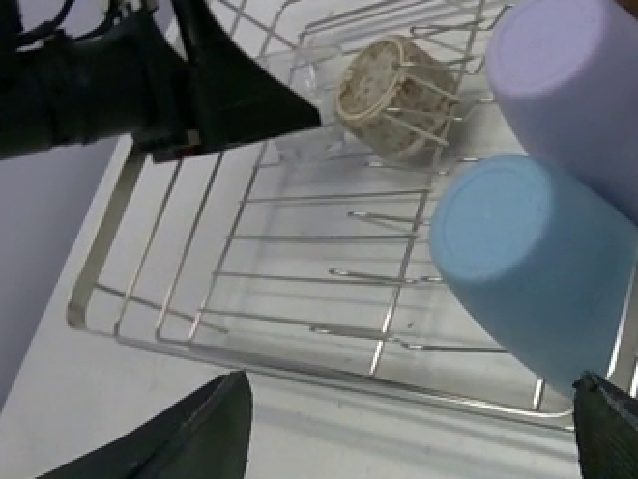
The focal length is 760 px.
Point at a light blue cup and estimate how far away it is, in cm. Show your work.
Location: (536, 253)
Endpoints: (486, 327), (596, 195)
Size in pixels = sqrt((596 - 486)^2 + (327 - 195)^2) = 172 px
Real size ≈ 6.1 cm
Depth = focal length * real size / size in pixels = 760 * 6.1 / 172 = 27.0 cm
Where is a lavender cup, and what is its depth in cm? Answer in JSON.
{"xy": [579, 78], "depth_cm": 26.8}
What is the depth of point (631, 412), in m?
0.113
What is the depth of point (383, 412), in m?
0.441
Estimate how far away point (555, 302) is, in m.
0.258
